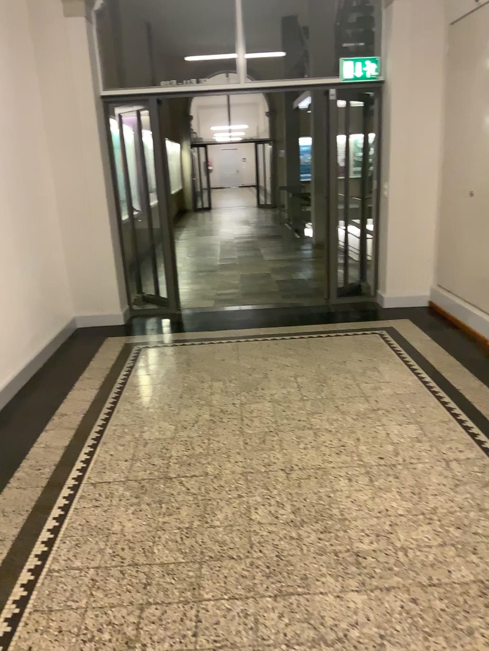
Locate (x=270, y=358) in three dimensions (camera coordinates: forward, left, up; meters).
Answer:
(4.23, -0.21, -0.31)

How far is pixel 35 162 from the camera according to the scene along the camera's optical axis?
4.55 m

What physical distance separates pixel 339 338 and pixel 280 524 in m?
2.51

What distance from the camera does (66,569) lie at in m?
2.11

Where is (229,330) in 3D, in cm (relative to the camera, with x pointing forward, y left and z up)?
(492, 13, -11)

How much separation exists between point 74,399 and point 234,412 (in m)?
1.12

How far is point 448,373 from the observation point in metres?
3.76

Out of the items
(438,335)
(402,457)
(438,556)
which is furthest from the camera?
(438,335)

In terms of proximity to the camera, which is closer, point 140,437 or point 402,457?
point 402,457

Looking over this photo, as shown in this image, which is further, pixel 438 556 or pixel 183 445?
pixel 183 445

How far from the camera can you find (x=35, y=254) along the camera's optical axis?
444 centimetres

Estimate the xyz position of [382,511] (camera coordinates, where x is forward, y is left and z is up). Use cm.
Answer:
(235, -60, -84)

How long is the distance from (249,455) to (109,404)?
3.78 feet

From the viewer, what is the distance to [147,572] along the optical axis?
2.06m

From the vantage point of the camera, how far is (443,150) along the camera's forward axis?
4.94 meters

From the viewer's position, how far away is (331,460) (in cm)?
277

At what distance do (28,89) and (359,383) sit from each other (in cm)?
351

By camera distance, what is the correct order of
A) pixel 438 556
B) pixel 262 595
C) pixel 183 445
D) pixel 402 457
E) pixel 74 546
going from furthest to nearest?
pixel 183 445 → pixel 402 457 → pixel 74 546 → pixel 438 556 → pixel 262 595

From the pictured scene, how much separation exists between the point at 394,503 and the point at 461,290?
2768 millimetres

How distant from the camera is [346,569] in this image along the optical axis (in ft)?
6.64

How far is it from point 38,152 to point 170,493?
3.36 metres

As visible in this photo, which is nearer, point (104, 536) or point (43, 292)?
point (104, 536)

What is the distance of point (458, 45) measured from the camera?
4504 mm
